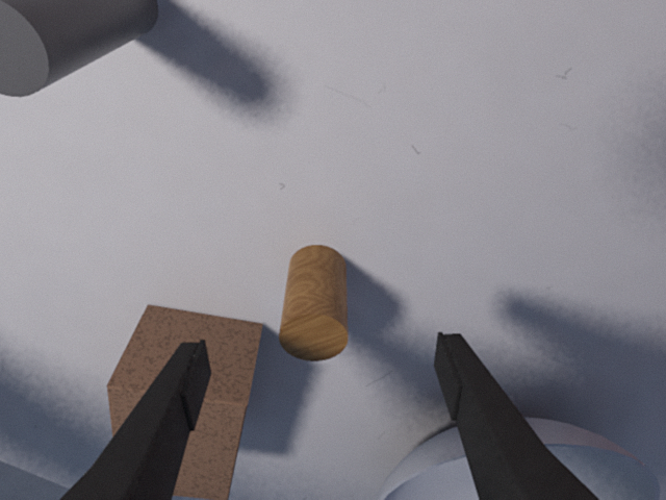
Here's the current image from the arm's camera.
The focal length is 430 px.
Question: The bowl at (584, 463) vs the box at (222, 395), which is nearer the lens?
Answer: box

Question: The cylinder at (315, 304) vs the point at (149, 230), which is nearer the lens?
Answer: cylinder at (315, 304)

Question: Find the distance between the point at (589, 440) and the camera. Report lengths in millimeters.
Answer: 248

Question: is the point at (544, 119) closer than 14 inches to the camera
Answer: Yes.

